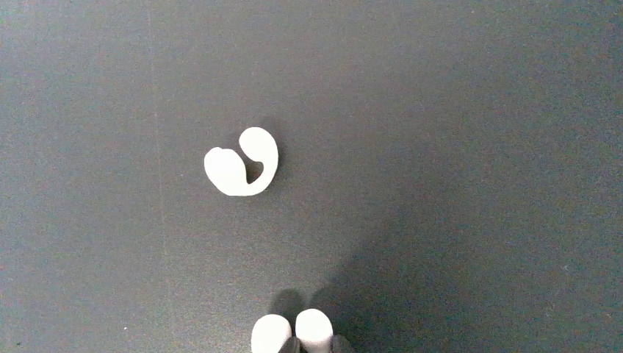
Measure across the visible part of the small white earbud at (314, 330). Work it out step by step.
Physical size ≈ 1.3 cm
Edges: (295, 330), (332, 330)
Size in pixels = 332 - 295 = 37 px
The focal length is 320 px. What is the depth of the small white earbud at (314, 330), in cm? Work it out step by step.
Distance = focal length × physical size / size in pixels = 320 × 1.3 / 37 = 11.2 cm
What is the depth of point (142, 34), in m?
0.159
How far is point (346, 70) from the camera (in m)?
0.123
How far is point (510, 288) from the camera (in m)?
0.098
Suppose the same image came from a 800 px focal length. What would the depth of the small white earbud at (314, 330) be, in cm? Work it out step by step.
Distance = focal length × physical size / size in pixels = 800 × 1.3 / 37 = 28.1 cm
